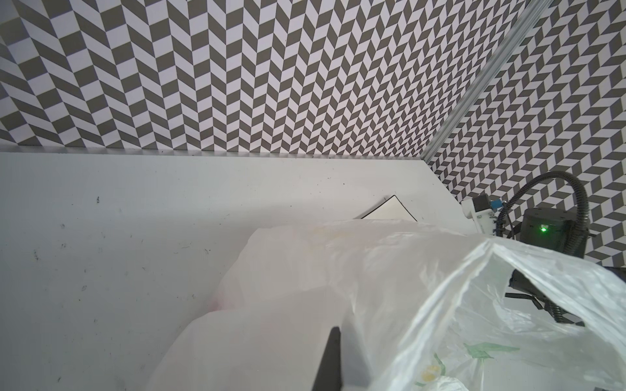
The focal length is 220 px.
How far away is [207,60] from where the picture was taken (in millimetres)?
370

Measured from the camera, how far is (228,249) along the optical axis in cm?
35.8

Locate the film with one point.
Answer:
(339, 271)

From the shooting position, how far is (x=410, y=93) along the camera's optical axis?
61.3 cm

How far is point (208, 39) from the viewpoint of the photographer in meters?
0.351

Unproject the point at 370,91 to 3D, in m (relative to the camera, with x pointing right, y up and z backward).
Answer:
(0.095, 0.281, -0.555)

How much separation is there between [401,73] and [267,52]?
339mm

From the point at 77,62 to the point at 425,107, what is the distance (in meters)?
0.751

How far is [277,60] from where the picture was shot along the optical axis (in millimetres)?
415

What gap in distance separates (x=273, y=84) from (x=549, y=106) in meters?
0.692

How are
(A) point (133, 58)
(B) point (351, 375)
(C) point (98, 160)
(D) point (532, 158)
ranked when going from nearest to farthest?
(B) point (351, 375) < (A) point (133, 58) < (C) point (98, 160) < (D) point (532, 158)

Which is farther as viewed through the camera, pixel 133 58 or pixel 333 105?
pixel 333 105

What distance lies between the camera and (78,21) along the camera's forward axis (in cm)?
28.7

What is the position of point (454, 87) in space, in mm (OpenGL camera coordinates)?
(369, 350, -668)

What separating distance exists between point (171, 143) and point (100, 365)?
0.352 metres

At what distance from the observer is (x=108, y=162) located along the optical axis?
14.74 inches

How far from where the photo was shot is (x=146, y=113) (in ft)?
1.265

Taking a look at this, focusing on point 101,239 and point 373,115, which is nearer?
point 101,239
